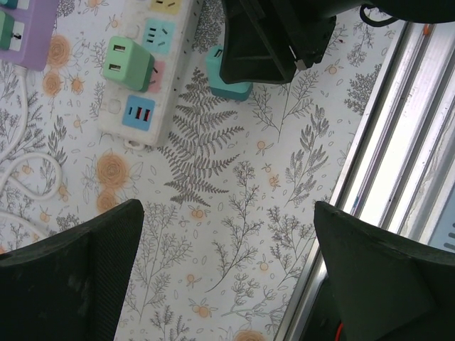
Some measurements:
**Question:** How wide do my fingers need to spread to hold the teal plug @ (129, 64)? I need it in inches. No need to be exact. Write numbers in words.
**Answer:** two inches

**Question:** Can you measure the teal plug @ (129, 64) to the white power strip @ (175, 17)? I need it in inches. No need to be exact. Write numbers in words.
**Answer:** three inches

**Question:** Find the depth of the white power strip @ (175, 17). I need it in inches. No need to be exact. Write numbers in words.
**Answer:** eleven inches

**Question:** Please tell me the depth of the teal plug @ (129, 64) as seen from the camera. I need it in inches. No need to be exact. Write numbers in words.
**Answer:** ten inches

